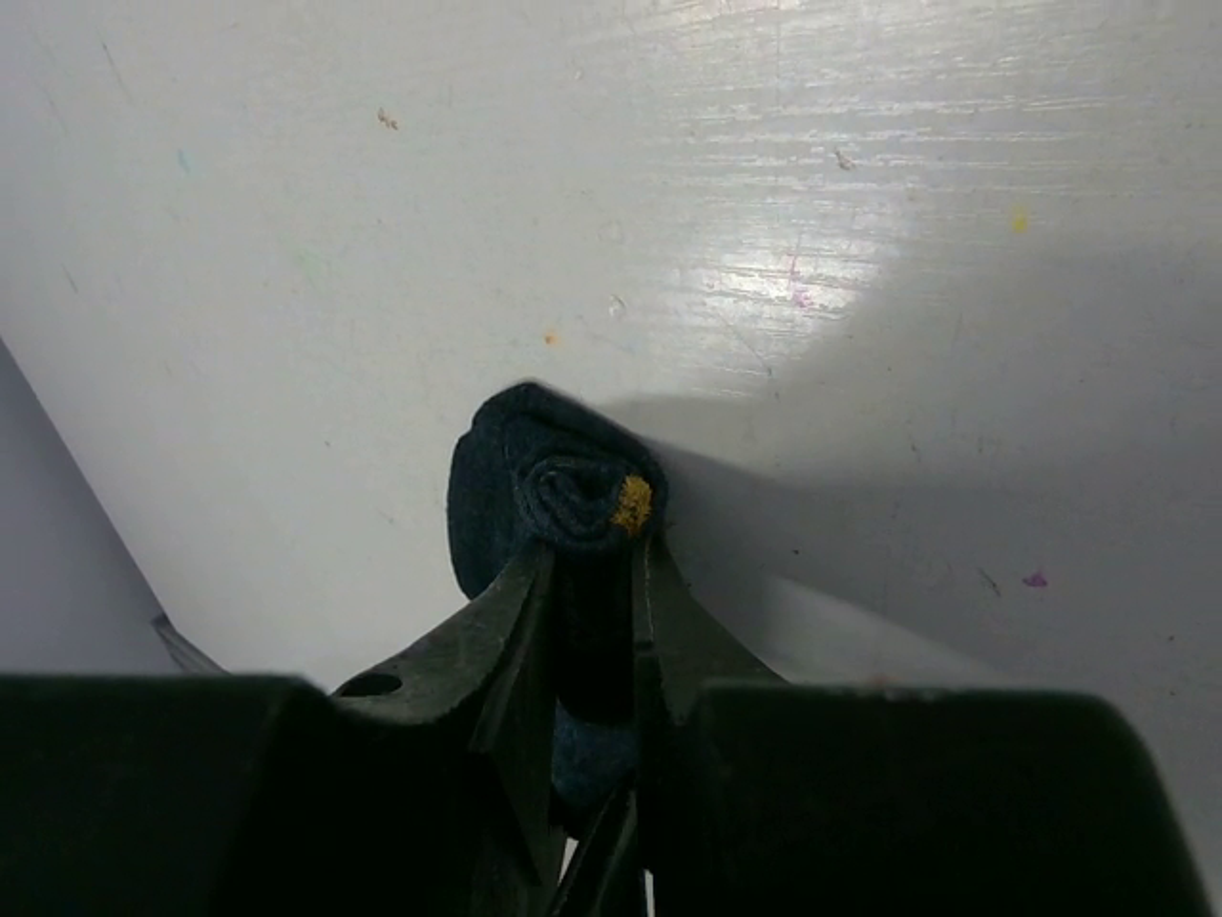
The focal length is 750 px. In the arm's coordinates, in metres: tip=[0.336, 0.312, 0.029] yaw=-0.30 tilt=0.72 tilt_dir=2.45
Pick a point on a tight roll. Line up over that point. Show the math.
Tight roll: at (558, 493)
Spot straight below the gripper: (648, 507)
Gap right in the image ≈ -0.008 m
Gap up in the image ≈ 0.010 m
Image right, in the arm's axes = (cos(yaw), sin(yaw)) = (cos(-0.30), sin(-0.30)) = (0.955, -0.296)
Image up, in the arm's axes = (-sin(yaw), cos(yaw)) = (0.296, 0.955)
Move = gap right * image right + gap up * image up = -0.008 * (0.955, -0.296) + 0.010 * (0.296, 0.955) = (-0.005, 0.012) m
Goal = tip + move = (0.336, 0.312) + (-0.005, 0.012) = (0.331, 0.324) m
Length of the move = sqrt((-0.005)^2 + 0.012^2) = 0.013 m
Already lined up (within 0.02 m)? 0.013 < 0.02, so yes
